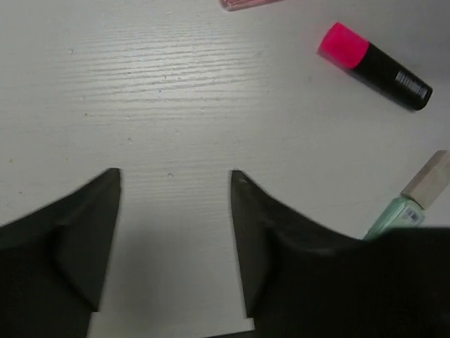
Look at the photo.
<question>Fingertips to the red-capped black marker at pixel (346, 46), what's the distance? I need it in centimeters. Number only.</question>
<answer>20.2</answer>
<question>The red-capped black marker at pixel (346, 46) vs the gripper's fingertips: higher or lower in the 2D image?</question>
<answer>higher</answer>
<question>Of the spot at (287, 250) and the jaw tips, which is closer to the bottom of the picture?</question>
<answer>the spot at (287, 250)</answer>
